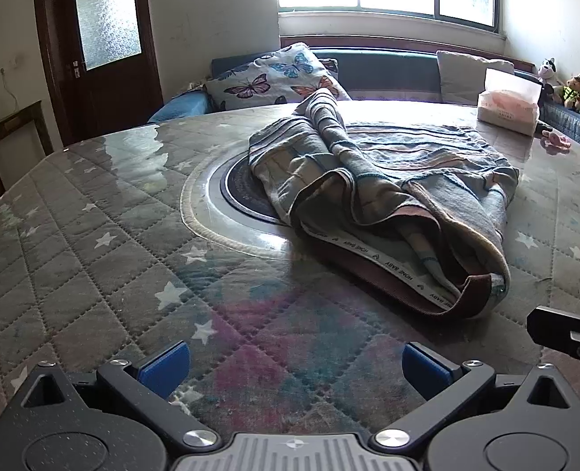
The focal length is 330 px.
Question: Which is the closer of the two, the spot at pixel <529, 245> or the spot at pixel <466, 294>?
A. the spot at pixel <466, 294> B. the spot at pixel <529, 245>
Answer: A.

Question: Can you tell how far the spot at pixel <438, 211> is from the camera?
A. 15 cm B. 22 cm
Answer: B.

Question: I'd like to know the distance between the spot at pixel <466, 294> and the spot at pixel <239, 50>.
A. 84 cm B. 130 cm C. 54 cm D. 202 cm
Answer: D.

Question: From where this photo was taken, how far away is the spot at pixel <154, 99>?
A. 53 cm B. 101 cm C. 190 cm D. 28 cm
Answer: C.

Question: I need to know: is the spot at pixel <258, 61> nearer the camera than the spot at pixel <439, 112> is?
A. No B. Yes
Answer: A.

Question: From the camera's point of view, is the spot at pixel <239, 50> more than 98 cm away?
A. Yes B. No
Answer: A.

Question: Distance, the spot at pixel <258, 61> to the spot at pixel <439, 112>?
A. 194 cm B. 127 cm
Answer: B.

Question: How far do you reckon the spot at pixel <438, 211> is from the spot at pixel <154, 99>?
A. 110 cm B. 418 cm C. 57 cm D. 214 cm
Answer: D.

